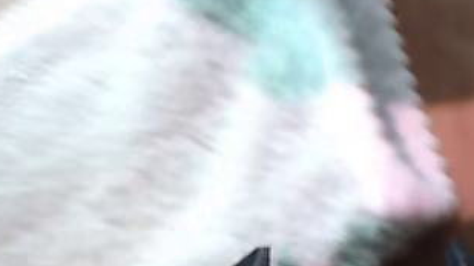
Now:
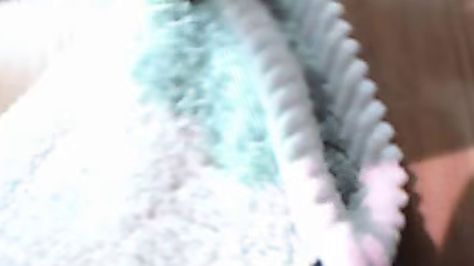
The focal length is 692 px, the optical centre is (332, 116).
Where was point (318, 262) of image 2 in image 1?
moved
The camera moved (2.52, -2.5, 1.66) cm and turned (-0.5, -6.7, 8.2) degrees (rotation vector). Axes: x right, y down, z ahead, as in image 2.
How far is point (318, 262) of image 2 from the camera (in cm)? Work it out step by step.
In image 1: it moved, so can't triangulate
Depth ≈ 12.3 cm
